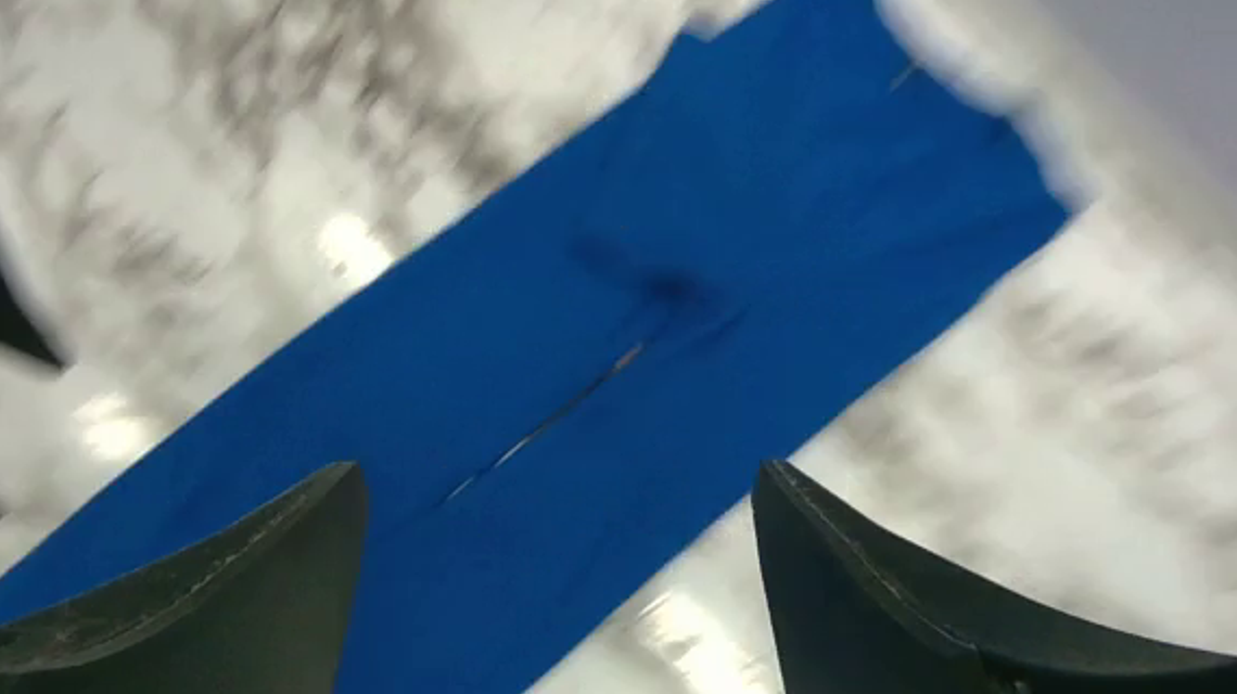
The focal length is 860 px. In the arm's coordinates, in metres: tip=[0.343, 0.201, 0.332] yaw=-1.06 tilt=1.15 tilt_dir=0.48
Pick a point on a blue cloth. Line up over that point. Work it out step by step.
Blue cloth: at (791, 211)
Spot straight below the gripper: (542, 568)
Gap right in the image ~ 0.145 m
Gap up in the image ~ 0.204 m
Image right, in the arm's axes = (cos(yaw), sin(yaw)) = (cos(-1.06), sin(-1.06)) = (0.489, -0.872)
Image up, in the arm's axes = (-sin(yaw), cos(yaw)) = (0.872, 0.489)
Move = gap right * image right + gap up * image up = 0.145 * (0.489, -0.872) + 0.204 * (0.872, 0.489) = (0.249, -0.027) m
Goal = tip + move = (0.343, 0.201) + (0.249, -0.027) = (0.592, 0.174) m
Distance to move = sqrt(0.249**2 + (-0.027)**2) = 0.250 m
Already lined up (within 0.02 m)? 0.250 >= 0.02, so no
